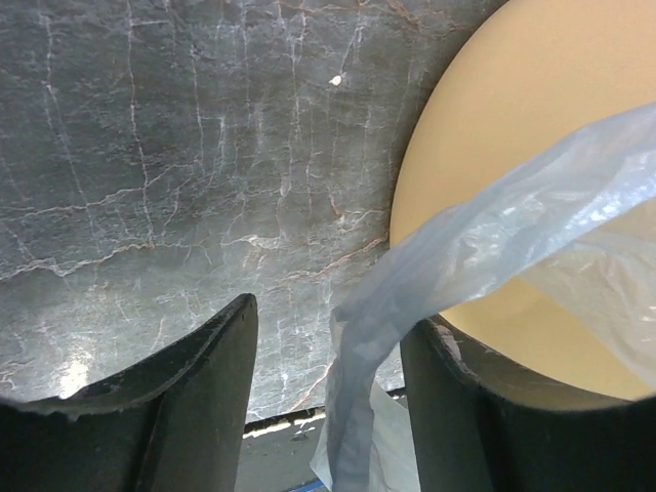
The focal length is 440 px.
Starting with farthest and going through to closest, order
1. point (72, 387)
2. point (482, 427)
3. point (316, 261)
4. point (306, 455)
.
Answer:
point (306, 455)
point (316, 261)
point (72, 387)
point (482, 427)

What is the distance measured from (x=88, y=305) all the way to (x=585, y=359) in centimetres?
17.3

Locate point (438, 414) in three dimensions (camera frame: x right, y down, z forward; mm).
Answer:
(23, 36, 93)

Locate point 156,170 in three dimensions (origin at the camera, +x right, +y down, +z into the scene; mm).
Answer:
(-51, -22, 132)

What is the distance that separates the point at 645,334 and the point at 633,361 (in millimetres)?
11

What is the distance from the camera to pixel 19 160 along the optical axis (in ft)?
0.361

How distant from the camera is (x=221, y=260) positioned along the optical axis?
162mm

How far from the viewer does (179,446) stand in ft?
0.239

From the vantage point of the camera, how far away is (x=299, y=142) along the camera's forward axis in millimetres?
159

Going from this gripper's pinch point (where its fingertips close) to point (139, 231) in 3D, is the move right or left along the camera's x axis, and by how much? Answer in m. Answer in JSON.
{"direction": "left", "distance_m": 0.058}

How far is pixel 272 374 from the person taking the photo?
0.210 metres

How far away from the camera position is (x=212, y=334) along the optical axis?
10.5 cm

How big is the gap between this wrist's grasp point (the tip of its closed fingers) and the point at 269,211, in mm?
41

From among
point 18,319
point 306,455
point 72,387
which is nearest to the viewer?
point 18,319

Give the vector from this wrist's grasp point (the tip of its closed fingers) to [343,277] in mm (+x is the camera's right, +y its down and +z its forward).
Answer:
(8, -4, 60)

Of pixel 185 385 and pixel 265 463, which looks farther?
pixel 265 463

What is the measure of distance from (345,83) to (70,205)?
0.098m

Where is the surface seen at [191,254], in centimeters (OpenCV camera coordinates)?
(-4.7, 0.3, 15.3)

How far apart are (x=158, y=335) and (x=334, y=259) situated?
8.0 centimetres

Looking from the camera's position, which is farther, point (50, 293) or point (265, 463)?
point (265, 463)

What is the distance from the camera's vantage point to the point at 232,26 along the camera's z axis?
12.6 centimetres

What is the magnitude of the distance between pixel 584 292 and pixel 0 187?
18.8 cm

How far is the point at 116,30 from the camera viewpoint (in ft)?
0.360

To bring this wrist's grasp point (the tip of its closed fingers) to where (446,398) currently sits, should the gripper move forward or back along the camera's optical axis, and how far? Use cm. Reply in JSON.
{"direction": "back", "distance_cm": 6.3}

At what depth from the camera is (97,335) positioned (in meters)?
0.145

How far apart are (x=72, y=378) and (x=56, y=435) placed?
0.120 meters
